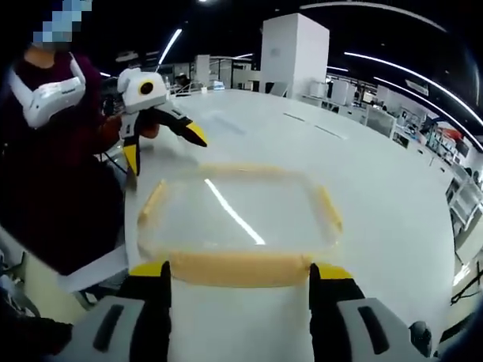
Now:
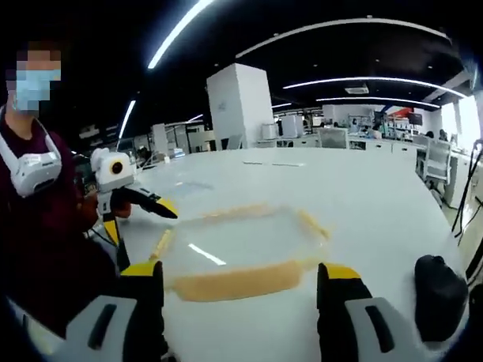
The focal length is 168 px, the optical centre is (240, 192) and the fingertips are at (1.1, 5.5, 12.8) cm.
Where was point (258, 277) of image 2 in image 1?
[255, 266]
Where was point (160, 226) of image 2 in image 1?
[183, 159]
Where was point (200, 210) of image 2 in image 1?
[225, 157]
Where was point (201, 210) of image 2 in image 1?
[226, 157]
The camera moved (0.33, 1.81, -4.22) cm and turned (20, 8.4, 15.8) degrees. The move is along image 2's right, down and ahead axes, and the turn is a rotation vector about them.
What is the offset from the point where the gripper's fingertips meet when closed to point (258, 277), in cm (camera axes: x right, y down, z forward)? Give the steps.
Same point in image 1: (255, 266)
Lens distortion: small
Without the rotation = (255, 266) rotated by (-20, -8.4, -15.8) degrees = (265, 344)
Shift in y = 344 − 277 = 67 px
Pixels from centre = 344 − 192 = 152 px
Depth = (focal length × move down − pixels from centre × move ahead) ÷ shift = (168 × 1.81 − 152 × (-4.22)) ÷ 67 = (304.08 − (-641.44)) ÷ 67 = 945.52 ÷ 67 = 14.1 cm
Right of the camera ≈ 1.7 cm
Down from the camera ≈ 7.9 cm
Offset = (right, down, depth) − fingertips = (1.7, 7.9, 14.1) − (1.1, 5.5, 12.8) = (0.6, 2.4, 1.3) cm
Would the fingertips close on that exact spot? no
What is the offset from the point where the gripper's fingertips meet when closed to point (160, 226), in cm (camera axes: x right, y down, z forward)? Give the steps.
Same point in image 1: (183, 159)
Lens distortion: too large to triangulate
Depth by eye ≈ 27.7 cm
Right of the camera ≈ -14.7 cm
Down from the camera ≈ 6.2 cm
Offset = (right, down, depth) − fingertips = (-14.7, 6.2, 27.7) − (1.1, 5.5, 12.8) = (-15.8, 0.7, 14.9) cm
Would the fingertips close on that exact spot? no
